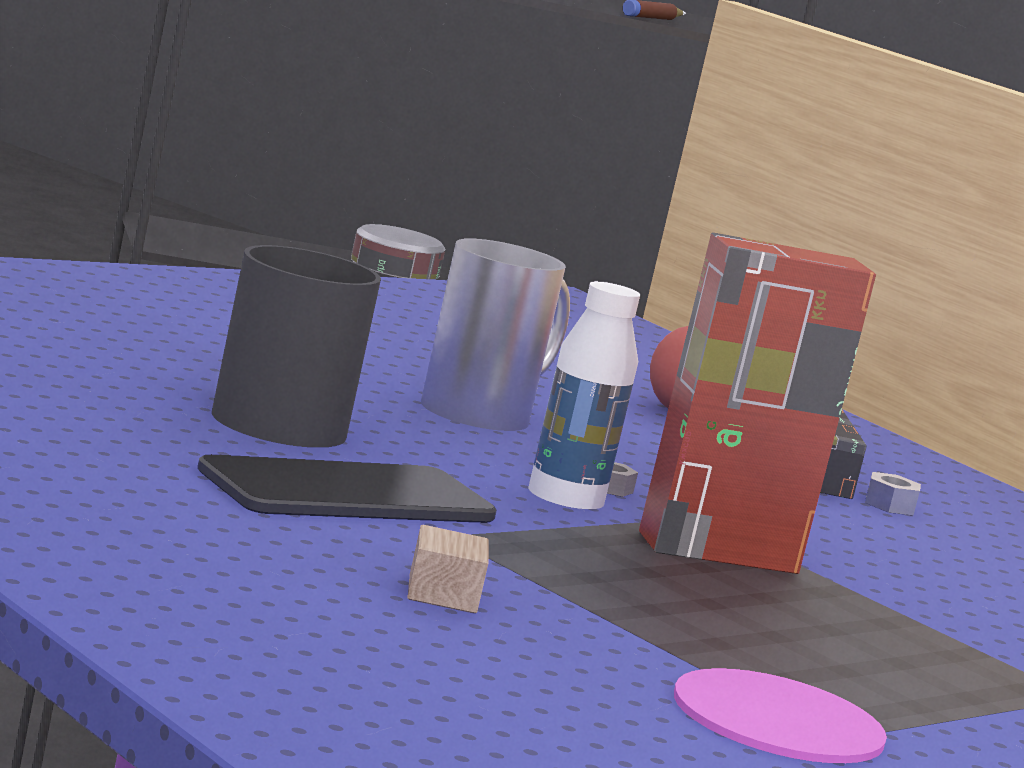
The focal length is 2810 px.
The segment joining the bottle at [588, 401] and the phone at [345, 489] has a length of 17 cm.
The spot at pixel [0, 610] lies at roughly 128 cm from the camera.
The z-distance from the camera to the spot at pixel [473, 463] is 169 cm.
Looking through the camera, the phone at [345, 489] is about 154 cm away.
Along the camera's viewing axis, the bottle at [588, 401] is 163 cm out.
Between the spot at pixel [894, 43] and the mug at [495, 334], the lens is nearest to the mug at [495, 334].
The camera's distance to the box at [756, 403] comes out to 158 cm.
